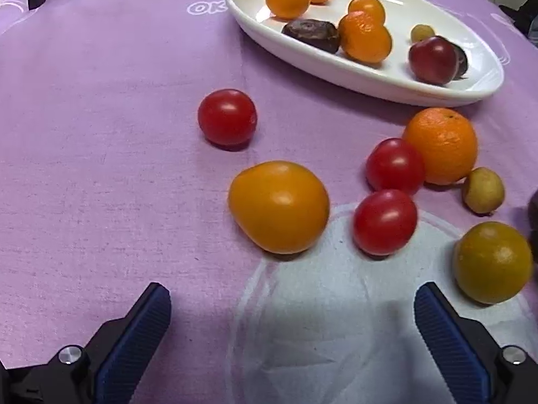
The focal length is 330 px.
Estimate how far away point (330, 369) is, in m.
0.114
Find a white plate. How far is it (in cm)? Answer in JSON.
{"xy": [390, 79], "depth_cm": 17.3}
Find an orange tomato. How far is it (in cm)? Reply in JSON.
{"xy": [277, 200], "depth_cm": 12.2}
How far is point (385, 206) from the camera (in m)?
0.134
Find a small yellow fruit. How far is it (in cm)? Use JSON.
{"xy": [482, 188], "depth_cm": 16.0}
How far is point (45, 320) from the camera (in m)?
0.101
